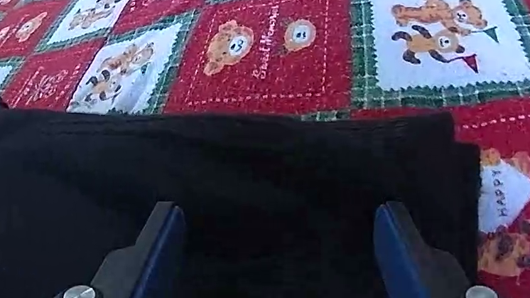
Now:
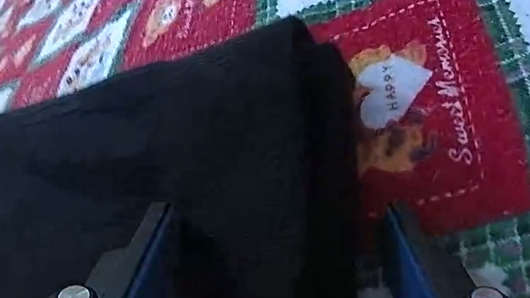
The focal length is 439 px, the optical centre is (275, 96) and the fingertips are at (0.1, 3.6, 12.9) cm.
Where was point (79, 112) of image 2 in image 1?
[160, 138]
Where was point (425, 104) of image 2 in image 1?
out of view
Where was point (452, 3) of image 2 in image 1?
out of view
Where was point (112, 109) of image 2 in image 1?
[206, 146]
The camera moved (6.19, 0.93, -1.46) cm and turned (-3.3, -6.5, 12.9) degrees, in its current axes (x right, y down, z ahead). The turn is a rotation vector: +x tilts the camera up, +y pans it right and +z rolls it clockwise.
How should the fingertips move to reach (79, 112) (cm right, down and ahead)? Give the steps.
In image 1: (160, 138)
Lens distortion: too large to triangulate
Depth ≈ 16.4 cm
Right of the camera ≈ -7.9 cm
Down from the camera ≈ 0.7 cm
Offset = (right, down, depth) − fingertips = (-7.9, 0.7, 16.4) − (0.1, 3.6, 12.9) = (-8.0, -2.9, 3.5) cm
Would closing now pinch that exact spot? no
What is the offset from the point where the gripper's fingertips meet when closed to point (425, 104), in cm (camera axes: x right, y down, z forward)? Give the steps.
In image 1: out of view, so can't triangulate
Depth ≈ 13.1 cm
Right of the camera = (x − centre x) × depth / focal length = (425 − 275) × 13.1 / 439 = 4.5 cm
Down from the camera = (y − centre y) × depth / focal length = (104 − 96) × 13.1 / 439 = 0.2 cm
Offset = (right, down, depth) − fingertips = (4.5, 0.2, 13.1) − (0.1, 3.6, 12.9) = (4.4, -3.4, 0.2) cm
Would closing now pinch that exact spot? no
